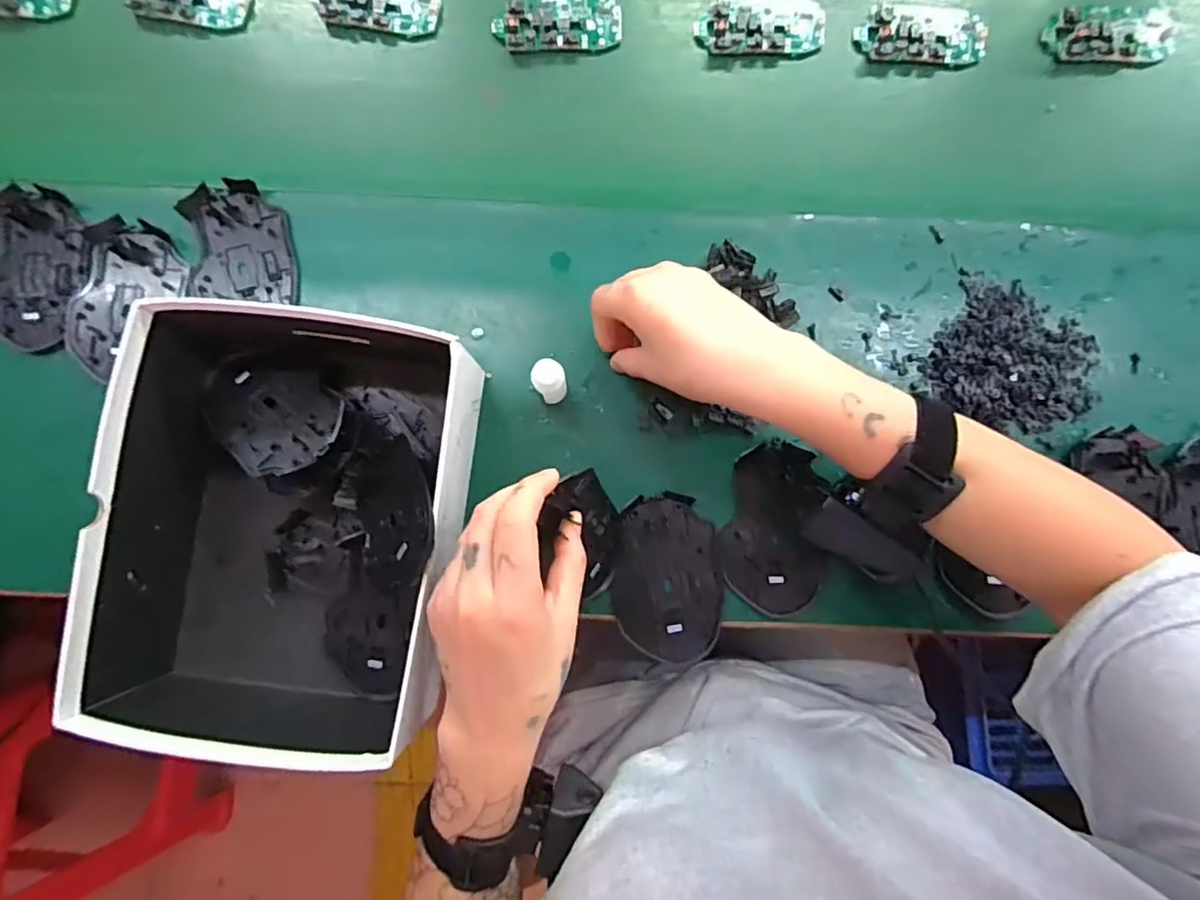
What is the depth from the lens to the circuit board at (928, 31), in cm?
45.9
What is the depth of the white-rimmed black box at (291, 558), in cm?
36.9
